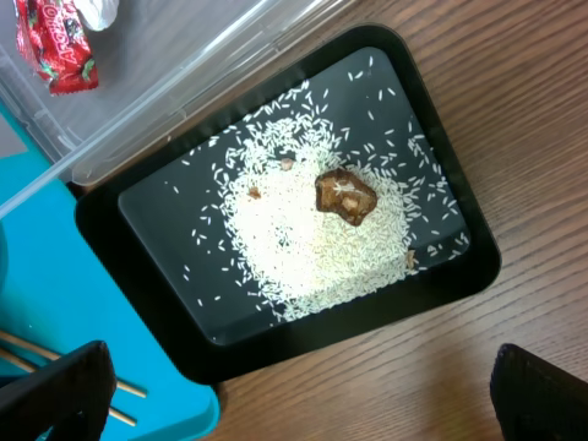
### Pick the nearer of the surface at <526, 380> and the surface at <319, 371>.
[A] the surface at <319, 371> [B] the surface at <526, 380>
B

### What's the distance between the surface at <319, 371> and the surface at <526, 380>?
[A] 7.0 in [B] 4.1 in [C] 11.9 in
C

### Let me know the depth of the surface at <126, 384>.
[A] 7.7 in [B] 16.3 in [C] 3.7 in [D] 1.7 in
B

### depth of the surface at <288, 47>
[A] 10.5 in [B] 5.1 in
A

### Is the surface at <252, 56> less than 20 in away from where the picture was taken?
[A] No [B] Yes
B

### 9.8 in: is the surface at <200, 373> farther than that from the camera?
[A] No [B] Yes
B

